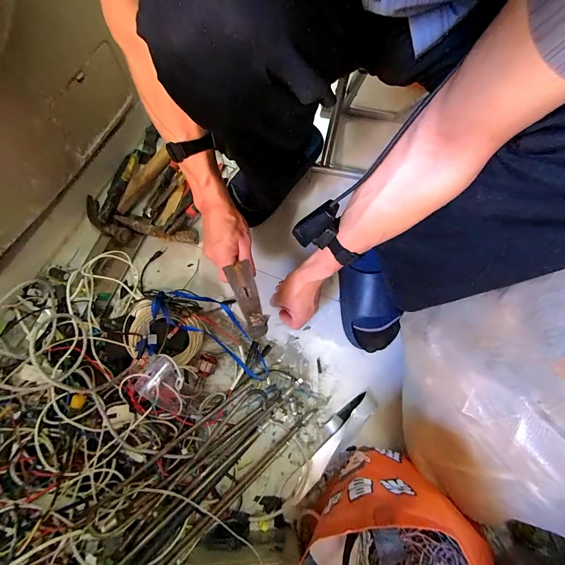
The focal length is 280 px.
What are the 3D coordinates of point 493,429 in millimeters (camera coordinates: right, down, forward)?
(244, 171, 319)

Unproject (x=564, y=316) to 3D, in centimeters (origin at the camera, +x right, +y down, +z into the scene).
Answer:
(23.6, 2.9, 23.1)

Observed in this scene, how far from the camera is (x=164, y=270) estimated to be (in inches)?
22.55

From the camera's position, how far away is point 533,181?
218 millimetres

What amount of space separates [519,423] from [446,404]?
0.087m

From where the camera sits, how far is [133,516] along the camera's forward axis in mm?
394

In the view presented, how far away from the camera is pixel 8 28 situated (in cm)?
33.8

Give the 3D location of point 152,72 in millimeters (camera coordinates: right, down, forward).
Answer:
(-154, -249, 328)

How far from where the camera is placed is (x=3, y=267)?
0.490 meters

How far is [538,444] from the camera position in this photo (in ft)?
0.906

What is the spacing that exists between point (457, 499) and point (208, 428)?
1.256ft

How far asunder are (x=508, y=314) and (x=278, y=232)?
0.441m

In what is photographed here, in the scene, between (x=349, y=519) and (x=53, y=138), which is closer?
(x=349, y=519)

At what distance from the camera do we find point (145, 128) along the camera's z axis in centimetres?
67.1

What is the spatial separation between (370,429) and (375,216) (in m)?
0.382

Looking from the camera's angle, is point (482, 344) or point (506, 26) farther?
point (482, 344)

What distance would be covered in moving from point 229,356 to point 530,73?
0.511 metres

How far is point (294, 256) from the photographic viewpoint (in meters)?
0.615

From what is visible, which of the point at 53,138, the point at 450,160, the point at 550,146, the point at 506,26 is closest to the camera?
the point at 506,26

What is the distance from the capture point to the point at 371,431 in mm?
489

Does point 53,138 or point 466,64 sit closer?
point 466,64

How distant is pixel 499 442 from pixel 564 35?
1.219 ft

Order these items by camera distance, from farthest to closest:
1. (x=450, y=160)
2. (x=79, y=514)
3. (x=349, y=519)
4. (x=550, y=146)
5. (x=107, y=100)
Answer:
1. (x=107, y=100)
2. (x=79, y=514)
3. (x=349, y=519)
4. (x=450, y=160)
5. (x=550, y=146)
